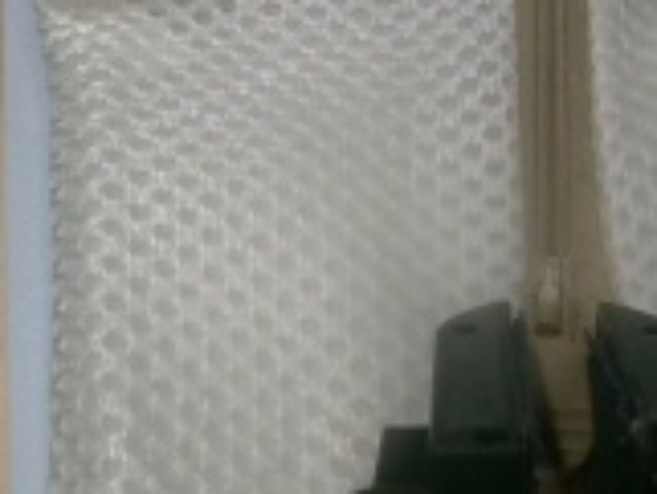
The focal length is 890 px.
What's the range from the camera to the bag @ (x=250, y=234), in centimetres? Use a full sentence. In camera coordinates, the bag @ (x=250, y=234) has a depth of 13.0 centimeters.
